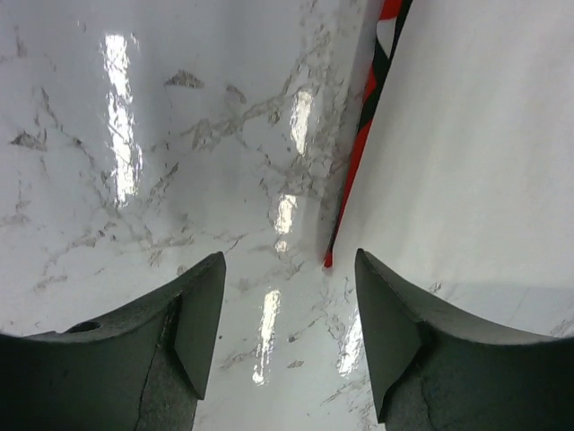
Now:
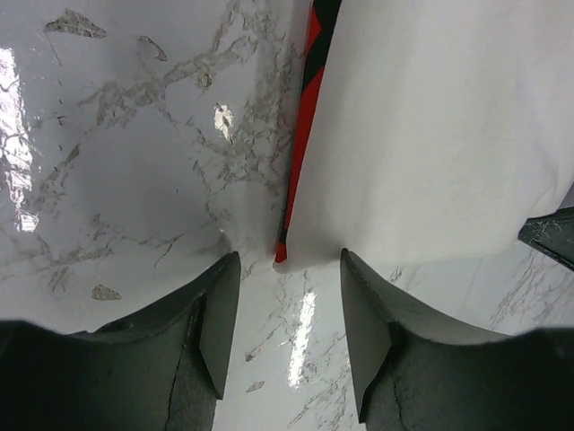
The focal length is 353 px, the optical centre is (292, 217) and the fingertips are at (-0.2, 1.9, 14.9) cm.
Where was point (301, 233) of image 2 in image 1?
[345, 243]
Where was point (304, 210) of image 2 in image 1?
[349, 223]
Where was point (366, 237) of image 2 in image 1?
[403, 252]
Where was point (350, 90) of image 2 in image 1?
[396, 128]
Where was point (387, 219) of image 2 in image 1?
[423, 240]
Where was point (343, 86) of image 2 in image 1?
[390, 125]
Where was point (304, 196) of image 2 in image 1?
[349, 213]
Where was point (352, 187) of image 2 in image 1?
[392, 210]
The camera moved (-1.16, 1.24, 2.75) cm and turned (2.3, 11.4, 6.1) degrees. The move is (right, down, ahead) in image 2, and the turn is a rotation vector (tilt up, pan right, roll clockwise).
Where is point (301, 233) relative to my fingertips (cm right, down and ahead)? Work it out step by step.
Same point in image 1: (345, 243)
Lens distortion: small
Corrected for the turn = (345, 243) rotated by (-2.3, -11.4, -6.1) degrees = (278, 255)
Disparity in x = 278 - 301 = -23 px
Pixels from centre = 278 - 292 = -14 px
Depth = (focal length * move right - pixels from centre * move ahead) / disparity = (353 * (-1.16) - (-14) * 2.75) / (-23) = (-409.48 - (-38.5)) / (-23) = -370.98 / (-23) = 16.1 cm
Right of the camera = (x - centre x) * depth / focal length = (301 - 292) * 16.1 / 353 = 0.4 cm
Down from the camera = (y - centre y) * depth / focal length = (233 - 217) * 16.1 / 353 = 0.7 cm
From the fingertips = (right, down, depth) - fingertips = (0.4, 0.7, 16.1) - (-0.2, 1.9, 14.9) = (0.6, -1.2, 1.2) cm
Between the fingers? no
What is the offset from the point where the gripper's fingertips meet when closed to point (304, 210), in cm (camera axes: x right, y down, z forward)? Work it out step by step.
Same point in image 1: (349, 223)
Lens distortion: small
Corrected for the turn = (349, 223) rotated by (-2.3, -11.4, -6.1) degrees = (279, 235)
Disparity in x = 279 - 304 = -25 px
Pixels from centre = 279 - 292 = -13 px
Depth = (focal length * move right - pixels from centre * move ahead) / disparity = (353 * (-1.16) - (-13) * 2.75) / (-25) = (-409.48 - (-35.75)) / (-25) = -373.73 / (-25) = 14.9 cm
Right of the camera = (x - centre x) * depth / focal length = (304 - 292) * 14.9 / 353 = 0.5 cm
Down from the camera = (y - centre y) * depth / focal length = (210 - 217) * 14.9 / 353 = -0.3 cm
From the fingertips = (right, down, depth) - fingertips = (0.5, -0.3, 14.9) - (-0.2, 1.9, 14.9) = (0.7, -2.2, 0.0) cm
Between the fingers? no
